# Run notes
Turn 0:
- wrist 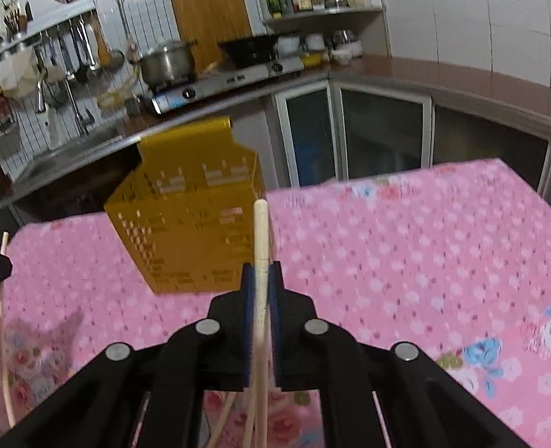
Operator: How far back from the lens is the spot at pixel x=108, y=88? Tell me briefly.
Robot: Depth: 120.2 centimetres.
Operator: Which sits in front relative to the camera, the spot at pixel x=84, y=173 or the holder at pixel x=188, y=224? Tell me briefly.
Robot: It looks like the holder at pixel x=188, y=224 is nearer.
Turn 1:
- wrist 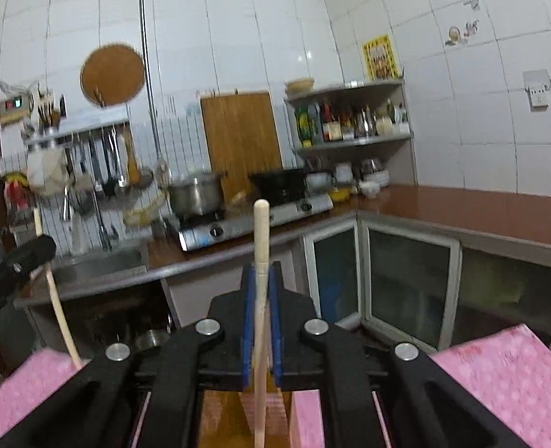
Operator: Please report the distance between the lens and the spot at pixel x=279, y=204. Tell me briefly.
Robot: I'd estimate 132.4 centimetres.
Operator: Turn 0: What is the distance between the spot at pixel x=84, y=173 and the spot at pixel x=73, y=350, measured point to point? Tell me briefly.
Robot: Estimated: 92.0 centimetres.
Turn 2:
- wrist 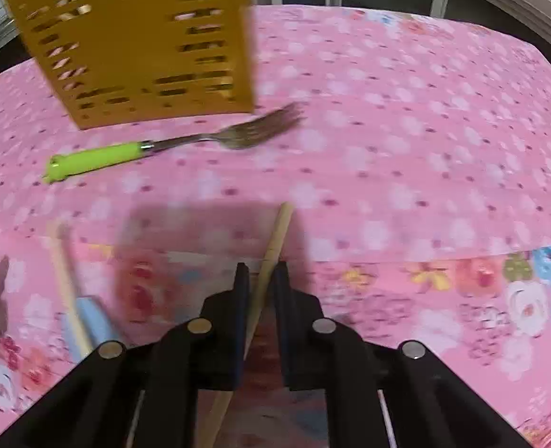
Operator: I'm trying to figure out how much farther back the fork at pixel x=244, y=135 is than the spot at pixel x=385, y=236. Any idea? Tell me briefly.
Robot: By about 3.3 centimetres.
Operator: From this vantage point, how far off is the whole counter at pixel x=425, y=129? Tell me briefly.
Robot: Roughly 17.1 centimetres from the viewpoint.
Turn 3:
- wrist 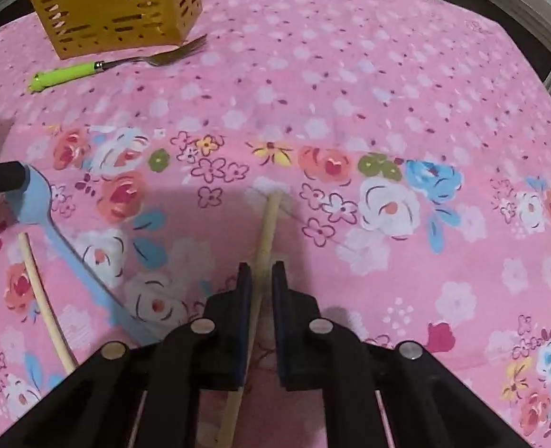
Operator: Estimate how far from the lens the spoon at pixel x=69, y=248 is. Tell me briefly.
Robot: It's 13.5 centimetres away.
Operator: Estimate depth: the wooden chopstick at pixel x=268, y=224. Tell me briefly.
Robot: About 14.5 centimetres from the camera.
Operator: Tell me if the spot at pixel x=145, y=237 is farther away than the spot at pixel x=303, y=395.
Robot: yes
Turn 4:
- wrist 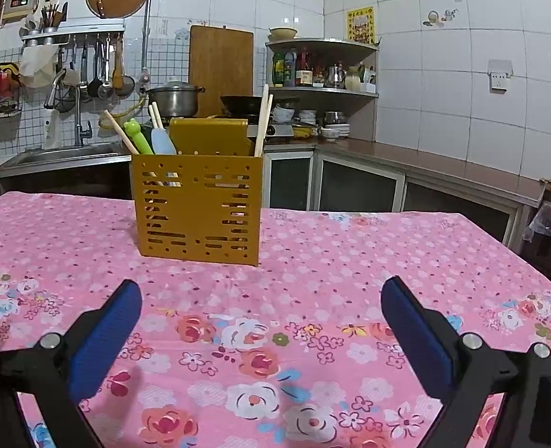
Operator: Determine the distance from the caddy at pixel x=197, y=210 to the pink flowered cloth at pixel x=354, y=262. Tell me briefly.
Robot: ~20.3 centimetres
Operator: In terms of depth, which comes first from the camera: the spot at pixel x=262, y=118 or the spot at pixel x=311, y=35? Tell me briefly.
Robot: The spot at pixel x=262, y=118 is closer to the camera.
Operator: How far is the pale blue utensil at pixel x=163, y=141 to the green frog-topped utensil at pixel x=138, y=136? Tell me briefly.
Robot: Roughly 3.8 centimetres in a straight line.
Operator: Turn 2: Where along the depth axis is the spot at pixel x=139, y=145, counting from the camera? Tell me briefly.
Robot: About 16.4 centimetres from the camera.
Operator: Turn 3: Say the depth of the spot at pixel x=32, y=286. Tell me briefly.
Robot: 12.4 centimetres.
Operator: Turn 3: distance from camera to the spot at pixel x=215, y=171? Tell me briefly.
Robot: The spot at pixel x=215, y=171 sits about 15.6 centimetres away.
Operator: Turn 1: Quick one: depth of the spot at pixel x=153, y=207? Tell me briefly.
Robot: The spot at pixel x=153, y=207 sits about 143.7 centimetres away.
